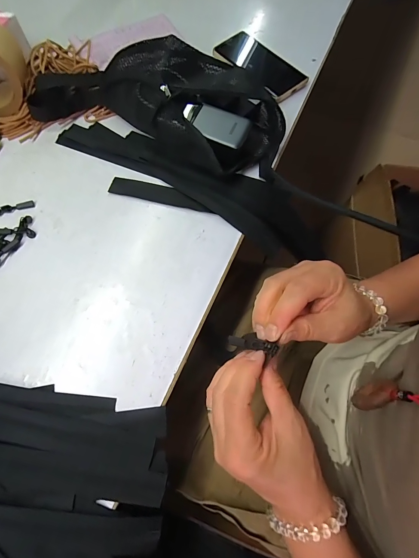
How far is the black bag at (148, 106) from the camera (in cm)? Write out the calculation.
Edges: (38, 75), (278, 148)
Actual size ≈ 38.4 cm
Size in pixels = √((278 - 38)² + (148 - 75)²) = 251 px
Focal length ≈ 280 px
Depth = focal length · actual size / size in pixels = 280 · 38.4 / 251 = 42.8 cm
